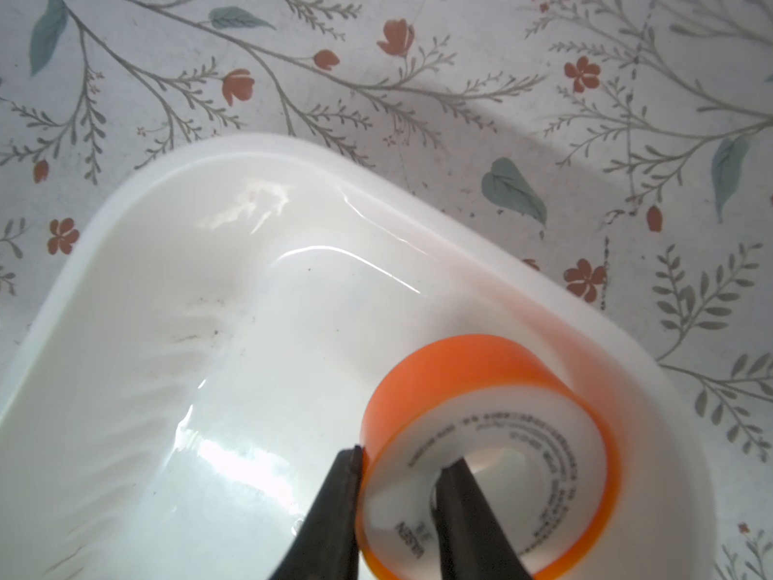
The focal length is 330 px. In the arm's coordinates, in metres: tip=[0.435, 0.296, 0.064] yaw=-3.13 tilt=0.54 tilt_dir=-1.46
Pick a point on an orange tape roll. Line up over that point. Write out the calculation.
Orange tape roll: at (472, 401)
Where the gripper would land: (400, 470)
Gap right in the picture ≈ 0.017 m
Gap up in the picture ≈ 0.024 m
Picture right, in the arm's axes = (cos(yaw), sin(yaw)) = (cos(-3.13), sin(-3.13)) = (-1.000, -0.012)
Picture up, in the arm's axes = (-sin(yaw), cos(yaw)) = (0.012, -1.000)
Move = gap right × picture right + gap up × picture up = 0.017 × (-1.000, -0.012) + 0.024 × (0.012, -1.000) = (-0.017, -0.024) m
Target = tip + move = (0.435, 0.296) + (-0.017, -0.024) = (0.418, 0.272) m
Length of the move = √((-0.017)² + (-0.024)²) = 0.029 m
Lined up already (within 0.02 m)? 0.029 ≥ 0.02, so no
